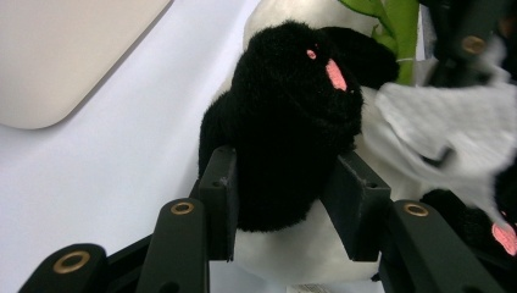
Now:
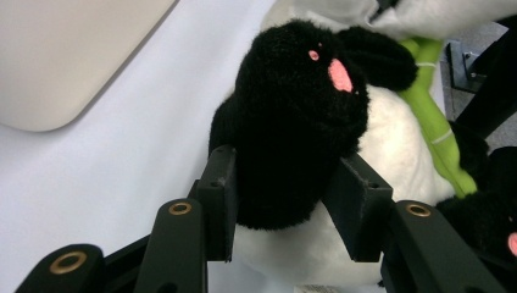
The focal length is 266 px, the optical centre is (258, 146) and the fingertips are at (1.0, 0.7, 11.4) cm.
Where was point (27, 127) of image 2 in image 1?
[20, 125]
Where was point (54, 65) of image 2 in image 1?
[47, 63]
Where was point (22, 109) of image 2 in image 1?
[14, 106]
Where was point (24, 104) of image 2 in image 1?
[17, 101]
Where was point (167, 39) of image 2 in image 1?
[160, 40]
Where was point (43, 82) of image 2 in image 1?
[35, 79]
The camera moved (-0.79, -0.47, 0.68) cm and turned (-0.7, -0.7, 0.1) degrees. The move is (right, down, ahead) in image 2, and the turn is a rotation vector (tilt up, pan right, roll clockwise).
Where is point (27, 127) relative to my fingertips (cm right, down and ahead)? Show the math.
Same point in image 1: (20, 125)
Lens distortion: small
Without the rotation = (20, 125) rotated by (0.7, 0.7, -0.1) degrees = (26, 122)
Parallax in y = 122 - 127 = -5 px, too small to triangulate
Depth by eye ~ 20.8 cm
Right of the camera ~ -18.3 cm
Down from the camera ~ -1.5 cm
From the fingertips = (right, down, depth) - fingertips = (-18.3, -1.5, 20.8) - (1.0, 0.7, 11.4) = (-19.3, -2.2, 9.4) cm
Between the fingers? no
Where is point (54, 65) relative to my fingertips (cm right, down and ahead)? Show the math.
Same point in image 1: (47, 63)
Lens distortion: small
Without the rotation = (47, 63) rotated by (0.7, 0.7, -0.1) degrees = (51, 61)
Parallax in y = 61 - 65 = -4 px, too small to triangulate
Depth by eye ~ 19.1 cm
Right of the camera ~ -14.9 cm
Down from the camera ~ -5.9 cm
From the fingertips = (right, down, depth) - fingertips = (-14.9, -5.9, 19.1) - (1.0, 0.7, 11.4) = (-15.9, -6.6, 7.7) cm
Between the fingers? no
